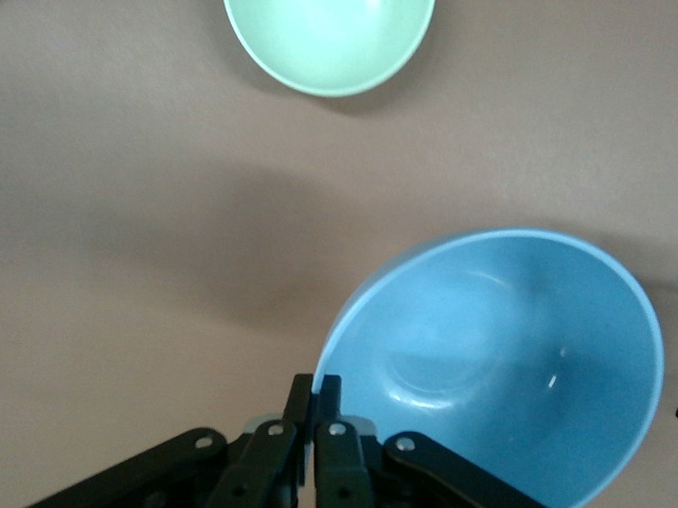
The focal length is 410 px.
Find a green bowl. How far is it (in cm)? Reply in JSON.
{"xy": [327, 43], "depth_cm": 30.6}
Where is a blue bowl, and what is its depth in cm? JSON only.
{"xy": [499, 359], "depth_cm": 19.4}
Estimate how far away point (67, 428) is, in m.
0.391
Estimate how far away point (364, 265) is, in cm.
36.0
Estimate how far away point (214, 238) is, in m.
0.349
